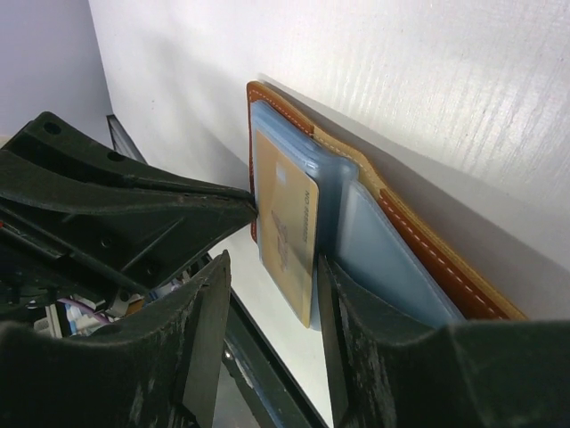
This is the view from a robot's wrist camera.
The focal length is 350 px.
Estimate the straight-line distance from the gripper tips to the tan-gold credit card near column 288, row 193. Roughly is fine.
Answer:
30 mm.
Which way should I jog the tool to line it up with the wallet near column 396, row 236, left or right?
Answer:
Right.
